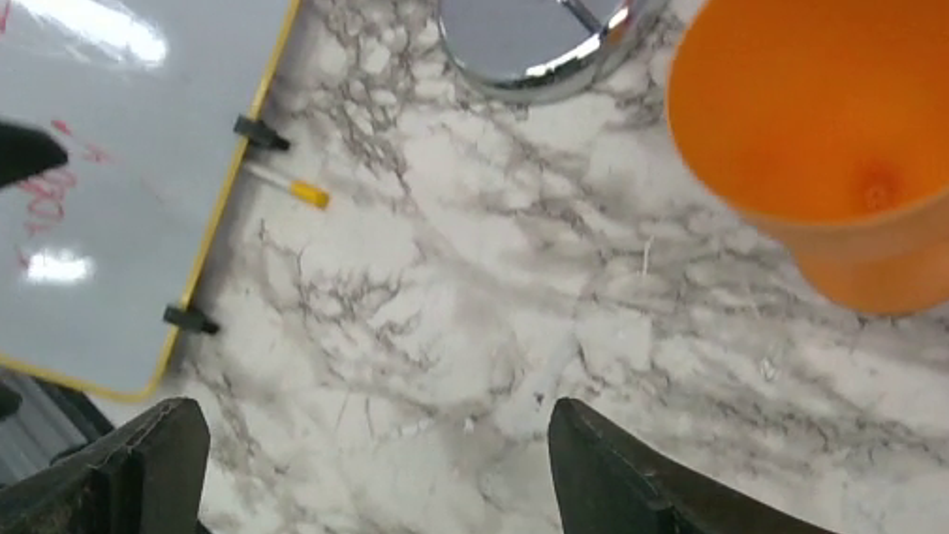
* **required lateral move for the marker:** Left.
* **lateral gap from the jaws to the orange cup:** Right: 14.6 cm.
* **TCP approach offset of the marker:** 32.7 cm.
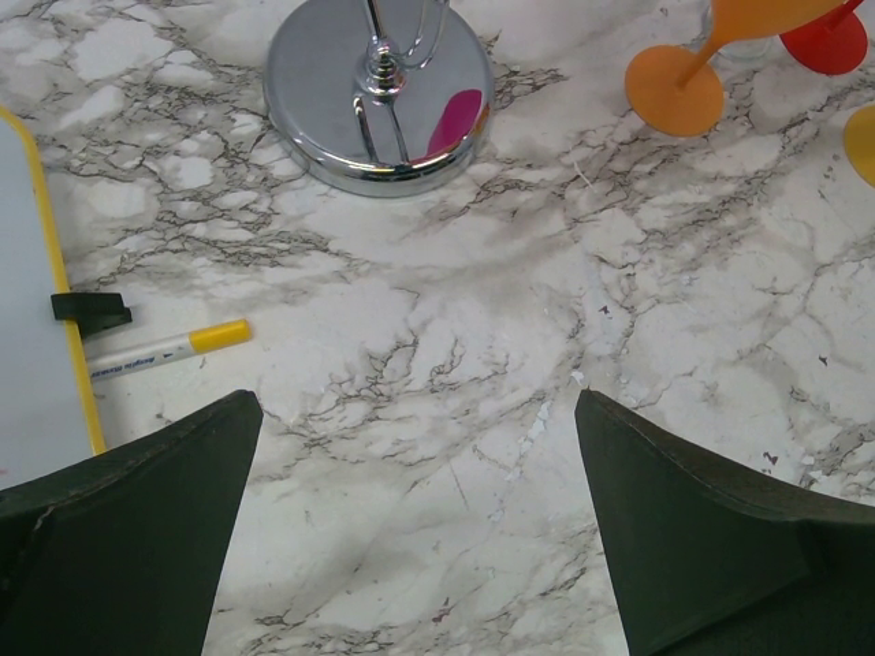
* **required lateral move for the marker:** Left.
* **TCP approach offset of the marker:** 9.9 cm.
